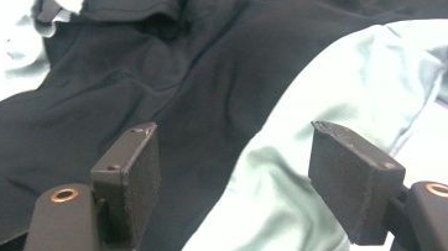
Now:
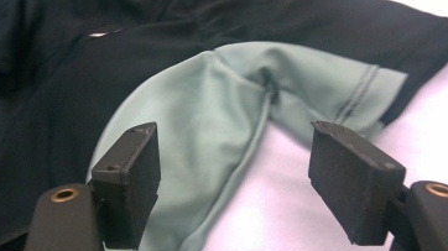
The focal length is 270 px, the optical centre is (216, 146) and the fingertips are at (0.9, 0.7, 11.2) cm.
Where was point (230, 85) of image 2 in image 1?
[408, 59]
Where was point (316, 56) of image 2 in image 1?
out of view
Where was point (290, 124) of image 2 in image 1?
out of view
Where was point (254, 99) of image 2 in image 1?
[430, 74]
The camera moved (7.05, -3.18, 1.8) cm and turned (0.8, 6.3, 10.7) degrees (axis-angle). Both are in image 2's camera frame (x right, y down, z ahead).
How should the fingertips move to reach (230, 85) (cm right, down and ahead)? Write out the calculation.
In image 1: (408, 59)
Lens distortion: small
Without the rotation = (408, 59) rotated by (-0.8, -6.3, -10.7) degrees = (348, 39)
Disparity in x = 348 - 230 = 118 px
Pixels from centre = 348 - 216 = 132 px
Depth = (focal length * move right - pixels from centre * move ahead) / disparity = (270 * 7.05 - 132 * 1.8) / 118 = (1903.5 - 237.6) / 118 = 1665.9 / 118 = 14.1 cm
Right of the camera = (x - centre x) * depth / focal length = (230 - 216) * 14.1 / 270 = 0.7 cm
Down from the camera = (y - centre y) * depth / focal length = (85 - 146) * 14.1 / 270 = -3.2 cm
From the fingertips = (right, down, depth) - fingertips = (0.7, -3.2, 14.1) - (0.9, 0.7, 11.2) = (-0.2, -3.9, 2.9) cm
Between the fingers? no
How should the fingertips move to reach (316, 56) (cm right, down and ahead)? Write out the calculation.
In image 1: out of view, so can't triangulate
Depth: about 12.4 cm
Right of the camera = (x - centre x) * depth / focal length = (316 - 216) * 12.4 / 270 = 4.6 cm
Down from the camera = (y - centre y) * depth / focal length = (56 - 146) * 12.4 / 270 = -4.1 cm
From the fingertips = (right, down, depth) - fingertips = (4.6, -4.1, 12.4) - (0.9, 0.7, 11.2) = (3.7, -4.8, 1.2) cm
Between the fingers? no
